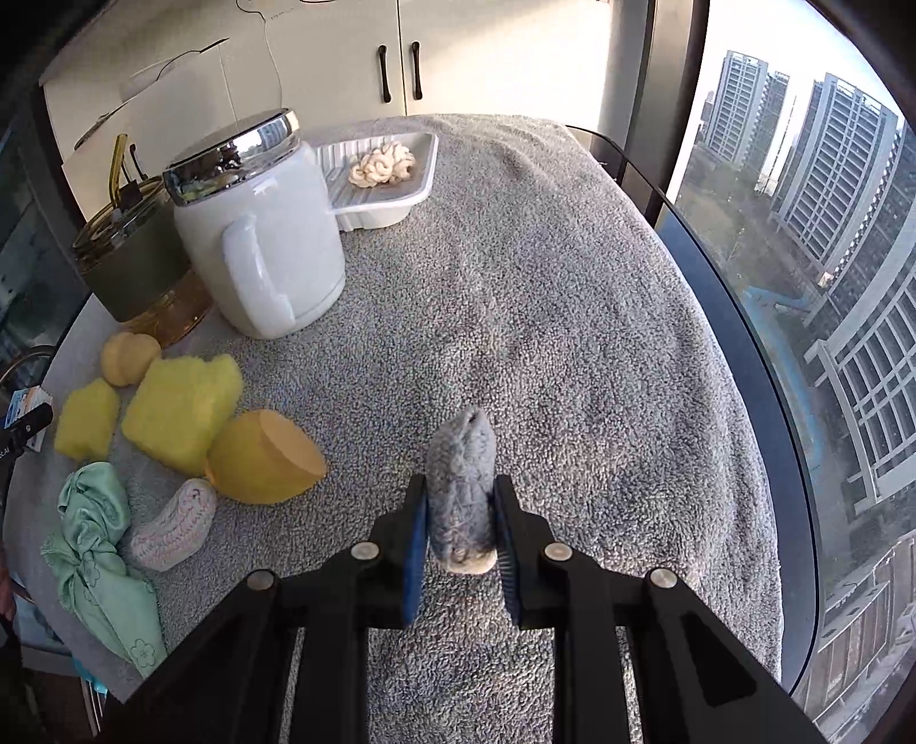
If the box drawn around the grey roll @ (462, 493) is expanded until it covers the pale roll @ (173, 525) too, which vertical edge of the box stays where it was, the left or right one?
right
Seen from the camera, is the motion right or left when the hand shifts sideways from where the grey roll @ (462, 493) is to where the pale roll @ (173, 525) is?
left
